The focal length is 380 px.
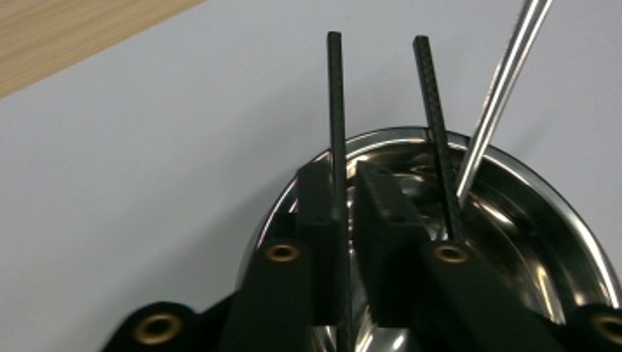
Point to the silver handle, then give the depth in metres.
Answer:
(504,63), 0.152 metres

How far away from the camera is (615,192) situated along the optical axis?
0.727 ft

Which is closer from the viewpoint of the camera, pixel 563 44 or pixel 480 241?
pixel 480 241

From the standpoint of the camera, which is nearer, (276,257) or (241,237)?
(276,257)

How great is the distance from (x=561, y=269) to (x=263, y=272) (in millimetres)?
143

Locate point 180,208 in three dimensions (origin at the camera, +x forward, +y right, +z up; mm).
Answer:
(187, -65, -16)

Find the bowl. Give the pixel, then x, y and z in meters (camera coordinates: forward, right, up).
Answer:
[549,220], at (0.156, 0.098, -0.018)

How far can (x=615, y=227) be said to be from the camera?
212 mm

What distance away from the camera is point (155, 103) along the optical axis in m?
0.21

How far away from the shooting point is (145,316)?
0.06 metres

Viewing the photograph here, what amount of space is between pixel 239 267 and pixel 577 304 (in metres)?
0.14

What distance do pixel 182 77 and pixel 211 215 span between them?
0.09 m

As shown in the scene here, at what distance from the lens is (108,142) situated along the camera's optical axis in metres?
0.20

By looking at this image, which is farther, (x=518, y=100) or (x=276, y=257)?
(x=518, y=100)

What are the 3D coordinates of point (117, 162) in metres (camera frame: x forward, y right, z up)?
(0.193, -0.100, 0.007)

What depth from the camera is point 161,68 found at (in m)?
0.22

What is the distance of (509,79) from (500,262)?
3.13 inches

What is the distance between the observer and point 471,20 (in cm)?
26.3

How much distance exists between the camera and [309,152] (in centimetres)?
20.8
